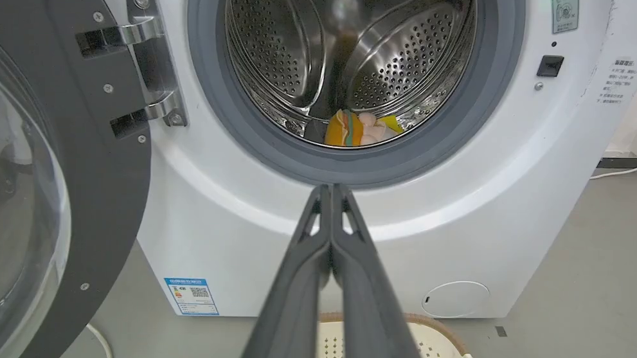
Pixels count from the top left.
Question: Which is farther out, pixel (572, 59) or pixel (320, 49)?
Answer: Pixel (320, 49), by depth.

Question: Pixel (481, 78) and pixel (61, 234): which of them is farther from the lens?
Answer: Pixel (481, 78) is more distant.

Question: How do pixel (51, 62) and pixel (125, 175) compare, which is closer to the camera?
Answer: That's pixel (51, 62).

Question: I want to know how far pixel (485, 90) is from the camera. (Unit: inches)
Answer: That's 13.0in.

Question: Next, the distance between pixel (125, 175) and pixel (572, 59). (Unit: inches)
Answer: Best guess: 18.6in.

